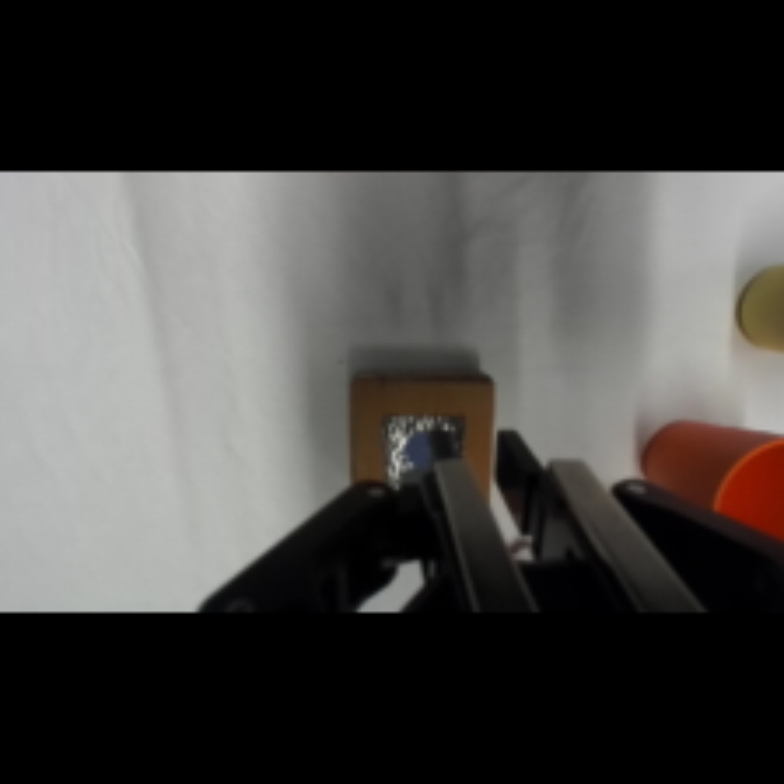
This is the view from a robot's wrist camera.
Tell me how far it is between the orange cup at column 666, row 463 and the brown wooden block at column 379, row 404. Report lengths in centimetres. 19.6
